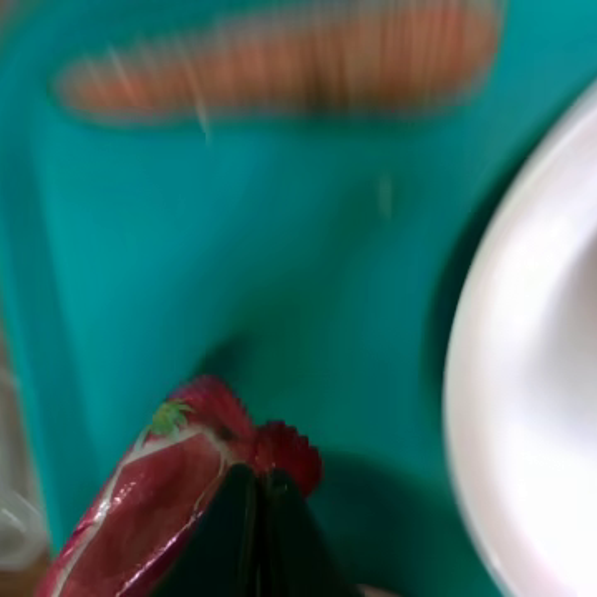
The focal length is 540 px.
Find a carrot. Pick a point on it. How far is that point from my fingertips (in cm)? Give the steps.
Where the fingertips would meet: at (254, 491), depth ≈ 9.5 cm
Carrot: at (375, 57), depth ≈ 12.2 cm
Forward = object depth - fingertip depth = 12.2 - 9.5 = 2.7 cm
Right of the fingertips ≈ 2.7 cm
Down from the fingertips ≈ -8.9 cm
Straight-line distance = sqrt(forward^2 + right^2 + down^2) = sqrt(2.7^2 + 2.7^2 + (-8.9)^2) = 9.7 cm
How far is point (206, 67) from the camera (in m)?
0.14
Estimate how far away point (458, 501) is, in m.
0.16
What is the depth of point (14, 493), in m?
0.20
